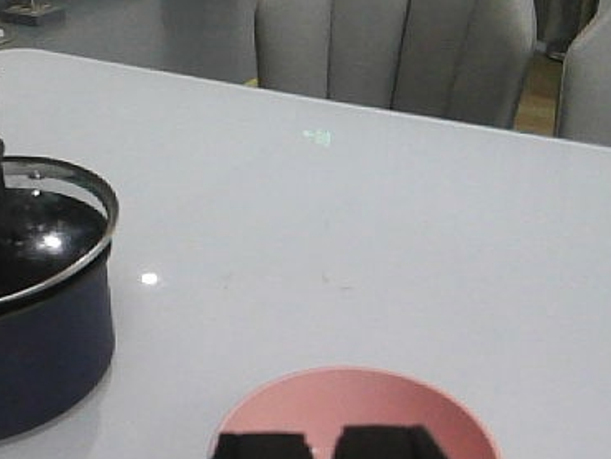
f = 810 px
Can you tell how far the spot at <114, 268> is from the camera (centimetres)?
62.8 centimetres

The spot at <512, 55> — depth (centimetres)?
125.3 centimetres

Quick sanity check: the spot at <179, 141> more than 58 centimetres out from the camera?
yes

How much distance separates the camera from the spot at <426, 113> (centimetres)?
141.9 centimetres

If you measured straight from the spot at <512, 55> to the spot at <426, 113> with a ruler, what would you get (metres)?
0.206 metres

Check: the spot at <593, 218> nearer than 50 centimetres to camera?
no

